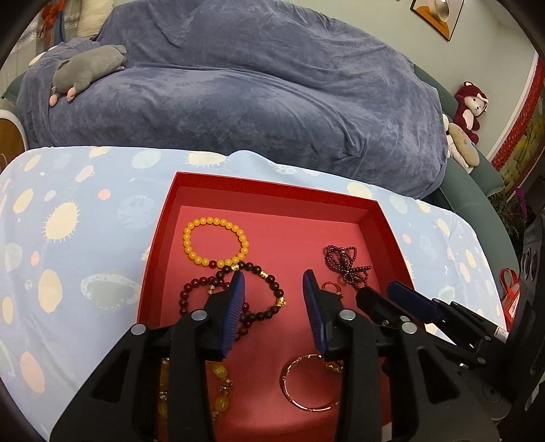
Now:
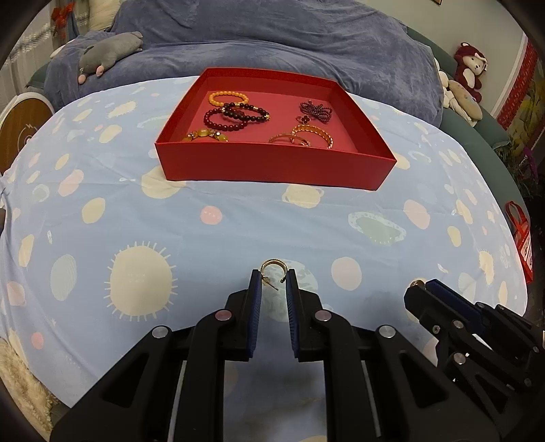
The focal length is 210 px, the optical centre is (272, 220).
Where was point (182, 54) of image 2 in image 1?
[164, 83]
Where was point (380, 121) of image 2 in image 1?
[412, 245]
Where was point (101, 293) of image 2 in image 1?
out of view
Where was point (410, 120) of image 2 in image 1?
[434, 220]
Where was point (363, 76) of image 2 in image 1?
[372, 129]
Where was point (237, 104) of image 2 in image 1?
[231, 271]
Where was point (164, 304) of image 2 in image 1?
out of view
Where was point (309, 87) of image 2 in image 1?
[338, 209]
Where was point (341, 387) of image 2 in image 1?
on the gripper
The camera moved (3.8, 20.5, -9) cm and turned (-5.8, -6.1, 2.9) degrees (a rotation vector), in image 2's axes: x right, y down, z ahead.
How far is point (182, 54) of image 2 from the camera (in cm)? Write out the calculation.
Match in image 1: (164, 83)
Lens distortion: too large to triangulate
Estimated depth ≈ 66.1 cm
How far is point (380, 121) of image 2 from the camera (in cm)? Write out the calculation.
Match in image 1: (412, 245)
Lens distortion: too large to triangulate
Estimated depth ≈ 35.4 cm
